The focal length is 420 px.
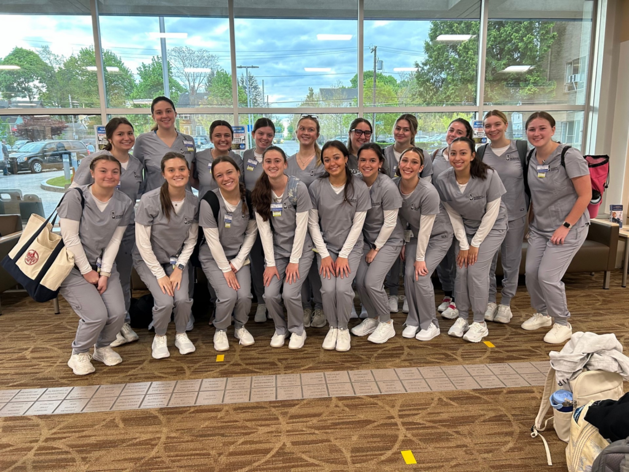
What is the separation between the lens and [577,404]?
6.05 feet

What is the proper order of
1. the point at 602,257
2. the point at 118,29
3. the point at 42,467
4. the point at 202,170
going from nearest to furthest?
1. the point at 42,467
2. the point at 202,170
3. the point at 602,257
4. the point at 118,29

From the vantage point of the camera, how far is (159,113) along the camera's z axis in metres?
3.37

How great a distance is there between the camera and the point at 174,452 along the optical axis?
1.99m

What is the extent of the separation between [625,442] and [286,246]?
221cm

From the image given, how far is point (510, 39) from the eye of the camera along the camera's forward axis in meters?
5.61

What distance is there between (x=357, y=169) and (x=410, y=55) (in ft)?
9.73

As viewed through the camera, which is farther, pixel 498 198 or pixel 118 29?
pixel 118 29

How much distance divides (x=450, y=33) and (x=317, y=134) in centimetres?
338

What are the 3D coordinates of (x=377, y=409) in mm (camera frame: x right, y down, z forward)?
(341, 936, 2287)

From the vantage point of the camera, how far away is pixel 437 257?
126 inches

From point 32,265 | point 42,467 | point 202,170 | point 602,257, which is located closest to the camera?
point 42,467

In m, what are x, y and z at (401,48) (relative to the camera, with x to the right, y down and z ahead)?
(1.14, -2.46, 5.54)

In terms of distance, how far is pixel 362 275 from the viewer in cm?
316

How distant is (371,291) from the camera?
310 cm

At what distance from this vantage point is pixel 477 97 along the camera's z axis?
18.5 ft

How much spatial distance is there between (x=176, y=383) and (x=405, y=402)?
1.39 metres

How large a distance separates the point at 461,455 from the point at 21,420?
7.48 feet

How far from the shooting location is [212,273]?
10.1 ft

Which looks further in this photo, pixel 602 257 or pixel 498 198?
pixel 602 257

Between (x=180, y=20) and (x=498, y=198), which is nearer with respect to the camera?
(x=498, y=198)

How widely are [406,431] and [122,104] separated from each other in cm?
507

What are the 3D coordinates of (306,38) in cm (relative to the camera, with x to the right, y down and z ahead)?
(-11, -255, 546)
